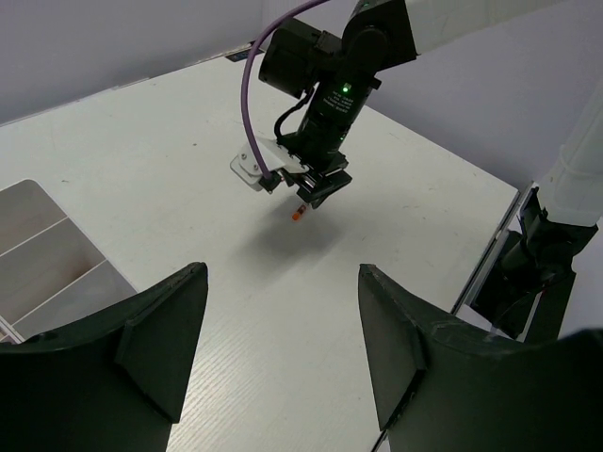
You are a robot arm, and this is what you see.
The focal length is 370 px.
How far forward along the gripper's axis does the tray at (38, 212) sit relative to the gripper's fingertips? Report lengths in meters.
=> In the gripper's forward direction, the gap from the tips to the tray at (38, 212) measures 0.163 meters.
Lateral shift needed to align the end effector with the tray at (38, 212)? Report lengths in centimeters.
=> Measured left/right from the fingertips, the tray at (38, 212) sits 25.3 centimeters to the left.
